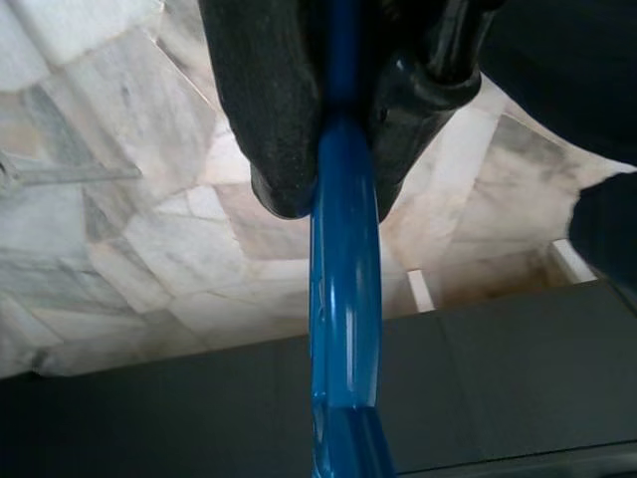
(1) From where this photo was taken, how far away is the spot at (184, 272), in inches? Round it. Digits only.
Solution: 43
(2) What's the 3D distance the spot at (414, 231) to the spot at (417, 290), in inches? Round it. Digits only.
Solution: 9
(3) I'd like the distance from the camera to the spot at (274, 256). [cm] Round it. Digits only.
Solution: 106
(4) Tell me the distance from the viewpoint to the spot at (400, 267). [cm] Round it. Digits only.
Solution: 112
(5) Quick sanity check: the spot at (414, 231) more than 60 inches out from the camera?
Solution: No.
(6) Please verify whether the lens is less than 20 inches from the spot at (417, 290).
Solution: No.
